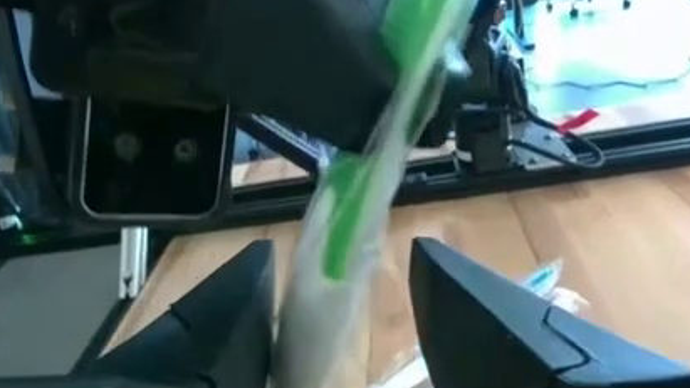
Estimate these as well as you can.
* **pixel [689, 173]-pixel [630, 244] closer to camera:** Pixel [630, 244].
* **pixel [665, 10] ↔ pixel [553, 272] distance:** 382 cm.
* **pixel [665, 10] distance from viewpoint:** 354 cm.
